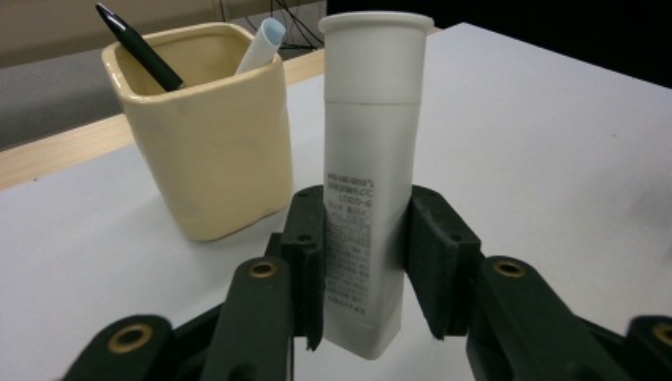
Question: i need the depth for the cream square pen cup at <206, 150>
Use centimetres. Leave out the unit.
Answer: 18.0

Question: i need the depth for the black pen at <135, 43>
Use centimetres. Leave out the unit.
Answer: 19.2

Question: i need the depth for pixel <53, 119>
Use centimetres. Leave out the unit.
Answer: 153.4

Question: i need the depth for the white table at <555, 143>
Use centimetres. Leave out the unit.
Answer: 33.5

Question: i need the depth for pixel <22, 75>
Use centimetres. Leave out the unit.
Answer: 181.8

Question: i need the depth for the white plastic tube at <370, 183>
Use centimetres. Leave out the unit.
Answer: 8.6

